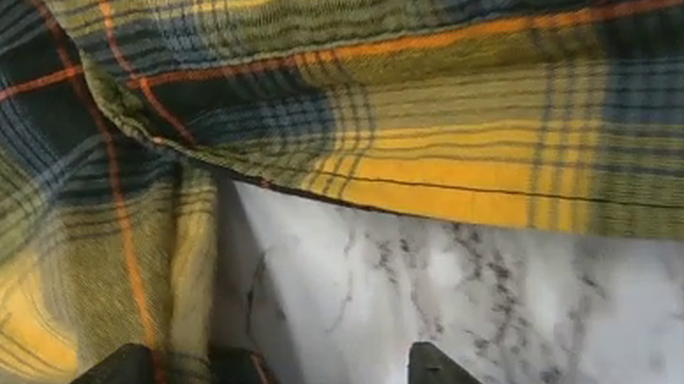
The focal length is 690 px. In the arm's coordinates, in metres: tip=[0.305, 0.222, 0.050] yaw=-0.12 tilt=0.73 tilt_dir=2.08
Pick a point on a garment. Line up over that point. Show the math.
Garment: at (11, 50)
Spot straight below the gripper: (347, 306)
Offset right in the picture ≈ -0.078 m
Offset up in the picture ≈ 0.065 m
Picture right, in the arm's axes = (cos(yaw), sin(yaw)) = (cos(-0.12), sin(-0.12)) = (0.993, -0.120)
Picture up, in the arm's axes = (-sin(yaw), cos(yaw)) = (0.120, 0.993)
Move = offset right × picture right + offset up × picture up = -0.078 × (0.993, -0.120) + 0.065 × (0.120, 0.993) = (-0.070, 0.074) m
Goal = tip + move = (0.305, 0.222) + (-0.070, 0.074) = (0.235, 0.296) m
Distance to move = √((-0.070)² + 0.074²) = 0.102 m
Already lined up (within 0.02 m)? 0.102 ≥ 0.02, so no
